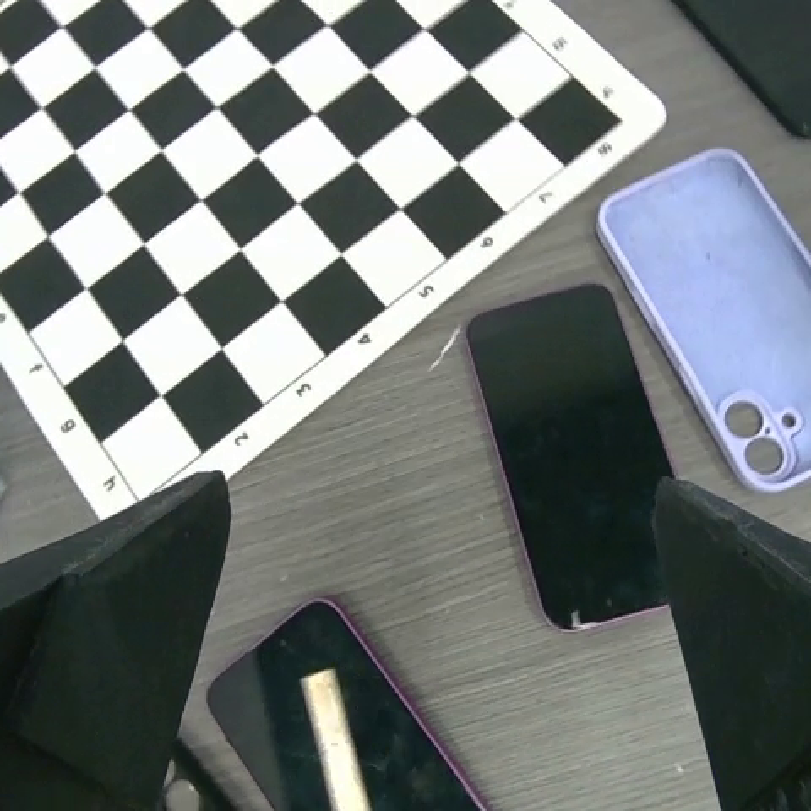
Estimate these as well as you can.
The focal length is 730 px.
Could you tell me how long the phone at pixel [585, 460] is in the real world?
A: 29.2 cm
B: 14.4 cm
B
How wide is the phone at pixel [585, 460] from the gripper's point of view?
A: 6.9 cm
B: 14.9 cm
A
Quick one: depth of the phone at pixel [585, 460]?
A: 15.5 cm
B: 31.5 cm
B
